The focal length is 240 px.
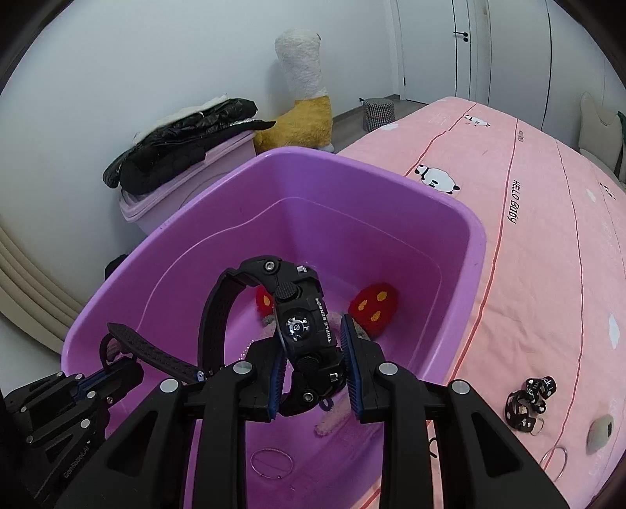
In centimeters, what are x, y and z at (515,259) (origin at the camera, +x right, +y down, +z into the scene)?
(37.0, -1.6, 33.0)

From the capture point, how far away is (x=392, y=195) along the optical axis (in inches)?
8.39

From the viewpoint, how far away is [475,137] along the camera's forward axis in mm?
595

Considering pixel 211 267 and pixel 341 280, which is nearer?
pixel 211 267

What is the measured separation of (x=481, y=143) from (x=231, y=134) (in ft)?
3.184

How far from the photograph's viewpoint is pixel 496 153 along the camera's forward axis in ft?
1.744

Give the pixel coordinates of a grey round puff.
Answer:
(601, 431)

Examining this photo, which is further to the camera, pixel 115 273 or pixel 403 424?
pixel 115 273

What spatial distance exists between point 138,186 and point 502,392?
111.9cm

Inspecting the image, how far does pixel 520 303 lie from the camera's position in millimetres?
282

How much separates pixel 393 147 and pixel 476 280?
0.570m

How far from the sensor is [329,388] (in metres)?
0.078

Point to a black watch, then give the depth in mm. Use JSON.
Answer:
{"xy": [305, 329], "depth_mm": 77}

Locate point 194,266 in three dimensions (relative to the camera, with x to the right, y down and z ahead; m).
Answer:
(-0.133, -0.001, 0.244)

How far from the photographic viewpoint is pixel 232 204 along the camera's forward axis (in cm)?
25.0

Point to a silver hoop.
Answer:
(556, 462)

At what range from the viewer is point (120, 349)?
0.362 ft

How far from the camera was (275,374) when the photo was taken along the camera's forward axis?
0.253 ft

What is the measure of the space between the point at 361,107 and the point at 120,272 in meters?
2.577

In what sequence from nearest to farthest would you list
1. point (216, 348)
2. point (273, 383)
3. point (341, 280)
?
point (273, 383) < point (216, 348) < point (341, 280)

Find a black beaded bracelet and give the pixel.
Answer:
(528, 399)

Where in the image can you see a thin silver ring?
(272,462)
